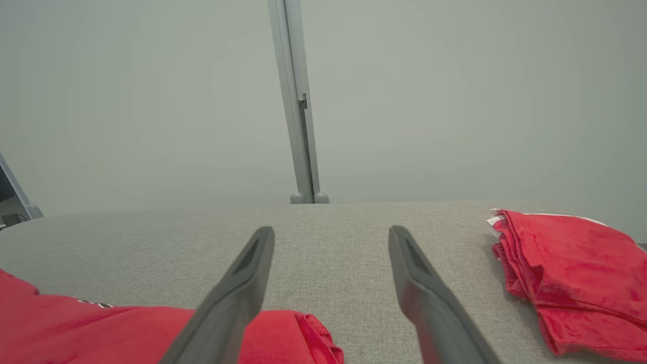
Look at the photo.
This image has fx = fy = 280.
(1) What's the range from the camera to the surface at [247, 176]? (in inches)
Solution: It's roughly 32 inches from the lens.
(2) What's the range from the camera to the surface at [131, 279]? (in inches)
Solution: It's roughly 12 inches from the lens.
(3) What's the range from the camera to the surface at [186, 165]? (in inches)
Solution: It's roughly 33 inches from the lens.
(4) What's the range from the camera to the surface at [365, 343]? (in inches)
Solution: It's roughly 8 inches from the lens.
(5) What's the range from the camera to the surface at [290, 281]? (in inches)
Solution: It's roughly 11 inches from the lens.
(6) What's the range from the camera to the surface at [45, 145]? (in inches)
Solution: It's roughly 34 inches from the lens.
